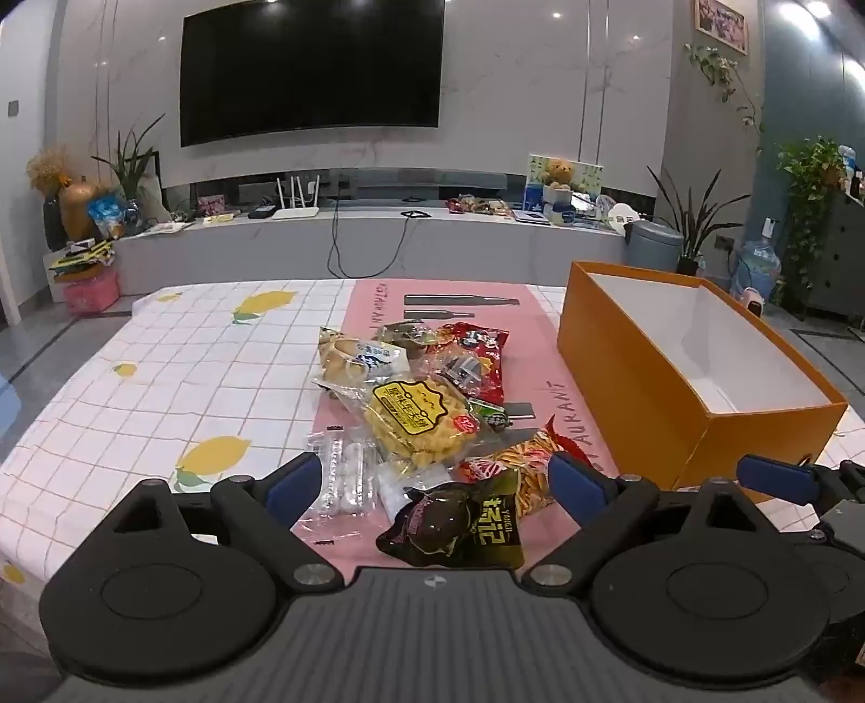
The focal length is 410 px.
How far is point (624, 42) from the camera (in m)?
1.32
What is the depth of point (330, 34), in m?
1.22
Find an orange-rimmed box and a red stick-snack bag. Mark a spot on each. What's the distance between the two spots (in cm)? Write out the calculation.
Orange-rimmed box: at (746, 386), depth ≈ 38.2 cm
Red stick-snack bag: at (454, 350), depth ≈ 39.5 cm
Difference across the image ≈ 35.9 cm
Depth difference = 39.5 - 38.2 = 1.3 cm
Total distance = √(difference across the image² + depth difference²) = √(35.9² + 1.3²) = 35.9 cm
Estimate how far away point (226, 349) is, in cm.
46.0
